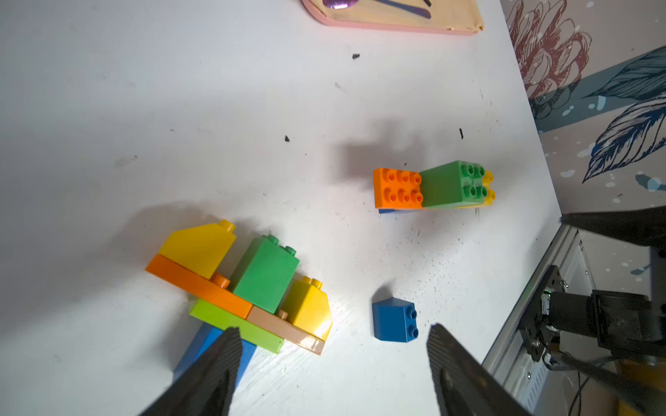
Lowering the maximum range of a depth filter until one of the small blue brick at pixel (394, 312) or the orange brick at pixel (163, 267) is dropped, which goes first?
Answer: the small blue brick
Of the small blue brick at pixel (394, 312) or the orange brick at pixel (163, 267), which would a left-moving sweep hit last?
Answer: the orange brick
To crop the green brick at pixel (216, 317) out of this picture while leaving the small blue brick at pixel (394, 312) in, which edge, right or left, should the crop come from?
Answer: left
Could the gripper sweep through the whole right half of the photo and hit the orange brick at pixel (163, 267)?
Answer: no
